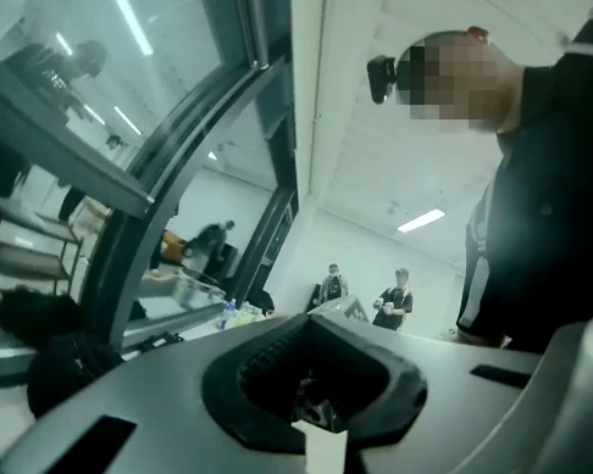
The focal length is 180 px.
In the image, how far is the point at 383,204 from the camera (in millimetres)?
3224

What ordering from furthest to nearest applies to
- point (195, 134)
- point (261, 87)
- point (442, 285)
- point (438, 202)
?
point (442, 285)
point (438, 202)
point (261, 87)
point (195, 134)

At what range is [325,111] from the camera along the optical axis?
5.286 ft

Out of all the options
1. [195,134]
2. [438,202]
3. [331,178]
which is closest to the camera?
[195,134]

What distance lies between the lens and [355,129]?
1.999 metres

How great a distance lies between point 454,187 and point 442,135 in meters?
0.892

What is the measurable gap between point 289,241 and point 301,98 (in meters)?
2.375

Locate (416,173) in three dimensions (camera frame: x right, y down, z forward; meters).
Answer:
(1.644, -0.861, 2.152)

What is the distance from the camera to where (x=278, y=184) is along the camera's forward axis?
2.431 metres

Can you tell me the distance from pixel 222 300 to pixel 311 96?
7.514ft

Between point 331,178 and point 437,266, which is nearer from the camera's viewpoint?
point 331,178

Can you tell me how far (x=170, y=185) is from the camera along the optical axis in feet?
1.840

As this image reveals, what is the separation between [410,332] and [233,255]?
443.4 centimetres

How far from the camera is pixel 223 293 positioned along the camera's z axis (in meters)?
2.123

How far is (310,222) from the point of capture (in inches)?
138.81

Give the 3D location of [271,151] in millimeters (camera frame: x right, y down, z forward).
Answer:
(-265, -886, 1790)

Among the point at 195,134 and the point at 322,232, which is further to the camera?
the point at 322,232

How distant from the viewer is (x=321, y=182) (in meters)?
3.084

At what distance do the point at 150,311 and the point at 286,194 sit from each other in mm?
1949

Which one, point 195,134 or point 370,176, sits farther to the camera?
point 370,176

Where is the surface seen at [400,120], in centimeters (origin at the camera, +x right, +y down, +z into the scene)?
(110.6, -124.4, 157.4)

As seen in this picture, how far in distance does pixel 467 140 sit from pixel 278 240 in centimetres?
287.2

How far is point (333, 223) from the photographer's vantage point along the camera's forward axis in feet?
14.044
